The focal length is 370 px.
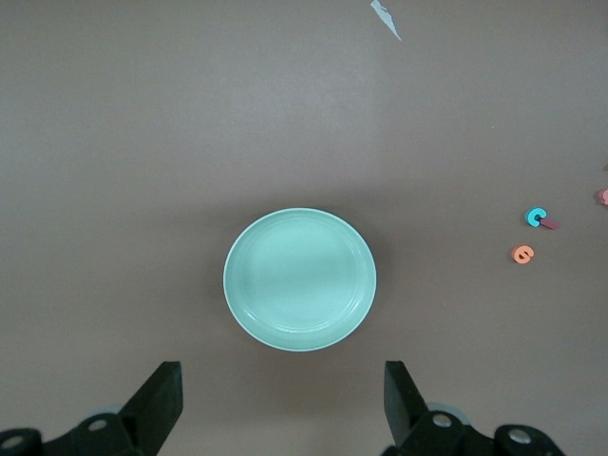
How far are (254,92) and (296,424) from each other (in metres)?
0.471

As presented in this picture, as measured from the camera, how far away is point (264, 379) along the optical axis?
0.531m

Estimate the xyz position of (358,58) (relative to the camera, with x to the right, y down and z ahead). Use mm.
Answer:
(62, -208, 439)

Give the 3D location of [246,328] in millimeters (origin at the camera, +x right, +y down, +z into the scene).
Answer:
(-79, 126, 483)

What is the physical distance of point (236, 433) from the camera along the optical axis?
0.549 meters

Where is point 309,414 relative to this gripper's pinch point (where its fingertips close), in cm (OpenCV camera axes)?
(1.4, 21.0, 38.2)

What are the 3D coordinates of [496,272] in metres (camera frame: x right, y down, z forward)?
(0.262, 0.055, 0.506)

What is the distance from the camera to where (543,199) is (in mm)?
485

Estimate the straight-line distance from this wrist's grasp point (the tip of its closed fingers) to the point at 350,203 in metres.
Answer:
0.337

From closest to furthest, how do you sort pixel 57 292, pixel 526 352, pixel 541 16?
pixel 541 16, pixel 57 292, pixel 526 352

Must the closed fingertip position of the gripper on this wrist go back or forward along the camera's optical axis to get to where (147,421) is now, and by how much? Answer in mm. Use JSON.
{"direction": "back", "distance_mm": 45}

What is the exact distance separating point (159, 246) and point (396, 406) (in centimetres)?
42.2

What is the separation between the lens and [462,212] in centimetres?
48.5

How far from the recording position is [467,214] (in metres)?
0.486

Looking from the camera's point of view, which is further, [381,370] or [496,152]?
[381,370]

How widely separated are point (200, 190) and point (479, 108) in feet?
1.196

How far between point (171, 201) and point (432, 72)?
0.362 m

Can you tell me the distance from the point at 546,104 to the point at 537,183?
0.328 feet

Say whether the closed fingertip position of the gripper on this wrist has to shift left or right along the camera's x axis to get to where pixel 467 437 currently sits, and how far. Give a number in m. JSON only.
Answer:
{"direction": "right", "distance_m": 0.056}

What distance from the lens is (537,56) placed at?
44.5cm

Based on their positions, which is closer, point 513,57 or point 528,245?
point 513,57

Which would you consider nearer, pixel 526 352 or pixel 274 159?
pixel 274 159

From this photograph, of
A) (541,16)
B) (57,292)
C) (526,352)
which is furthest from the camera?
(526,352)

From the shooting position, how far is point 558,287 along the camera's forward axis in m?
0.513

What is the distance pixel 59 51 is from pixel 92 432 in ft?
1.576

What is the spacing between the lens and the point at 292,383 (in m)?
0.534

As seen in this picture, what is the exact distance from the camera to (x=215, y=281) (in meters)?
0.496
